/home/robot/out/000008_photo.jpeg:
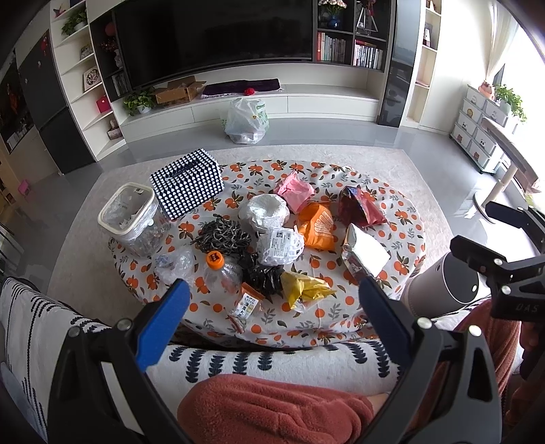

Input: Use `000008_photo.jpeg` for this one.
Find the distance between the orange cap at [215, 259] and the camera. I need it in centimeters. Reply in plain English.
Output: I'd estimate 35 cm.
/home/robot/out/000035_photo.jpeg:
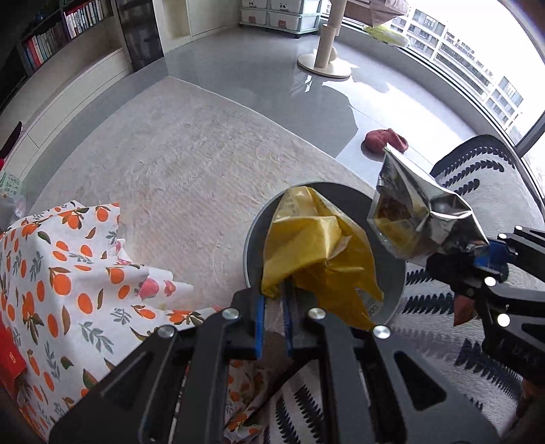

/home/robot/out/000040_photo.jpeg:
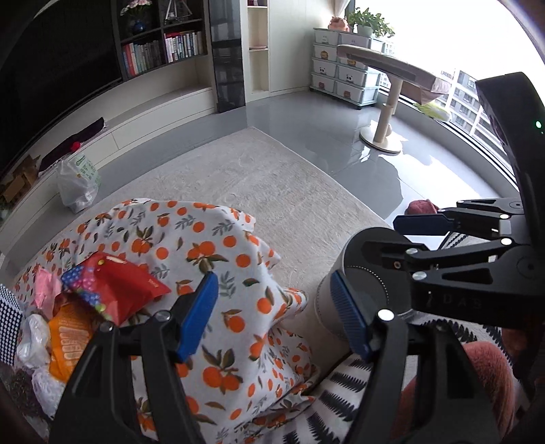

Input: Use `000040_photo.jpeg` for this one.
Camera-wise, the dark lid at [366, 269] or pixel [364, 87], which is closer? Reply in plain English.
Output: It looks like the dark lid at [366, 269] is nearer.
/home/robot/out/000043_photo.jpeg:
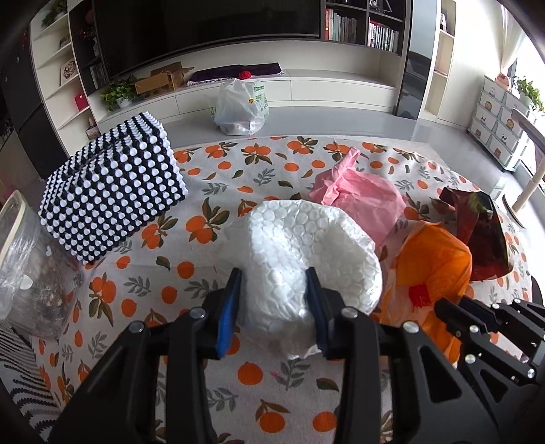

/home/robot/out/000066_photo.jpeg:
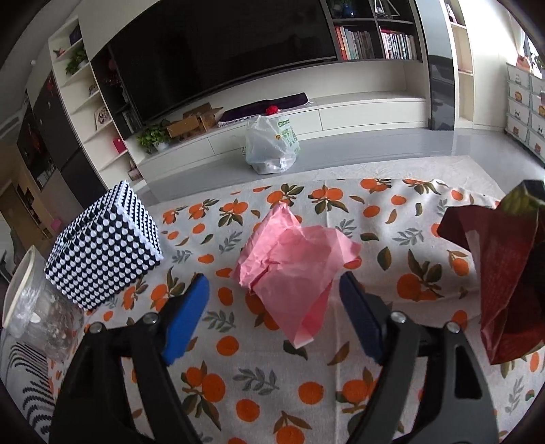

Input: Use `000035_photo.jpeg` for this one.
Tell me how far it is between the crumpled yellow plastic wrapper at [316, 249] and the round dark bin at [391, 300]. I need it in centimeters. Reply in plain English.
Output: Somewhere around 22 cm.
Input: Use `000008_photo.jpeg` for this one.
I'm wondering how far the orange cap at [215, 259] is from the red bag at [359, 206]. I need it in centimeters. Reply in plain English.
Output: About 34 cm, straight-line.
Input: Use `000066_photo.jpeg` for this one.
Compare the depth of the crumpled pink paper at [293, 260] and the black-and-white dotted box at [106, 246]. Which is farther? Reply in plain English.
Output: The more distant is the black-and-white dotted box.
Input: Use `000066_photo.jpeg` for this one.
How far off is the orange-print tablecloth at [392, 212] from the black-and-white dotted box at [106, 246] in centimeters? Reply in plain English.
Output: Around 35 cm, point to point.
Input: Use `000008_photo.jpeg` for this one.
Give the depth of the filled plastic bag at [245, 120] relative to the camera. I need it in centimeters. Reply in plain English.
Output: Around 141 cm.
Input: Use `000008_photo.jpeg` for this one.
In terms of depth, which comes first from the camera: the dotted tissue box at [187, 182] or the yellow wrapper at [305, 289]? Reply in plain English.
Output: the yellow wrapper
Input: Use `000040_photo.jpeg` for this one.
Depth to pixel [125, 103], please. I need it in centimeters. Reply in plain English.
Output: It's 124 cm away.
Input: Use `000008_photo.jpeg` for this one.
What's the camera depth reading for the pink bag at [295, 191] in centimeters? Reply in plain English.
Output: 55 cm or so.
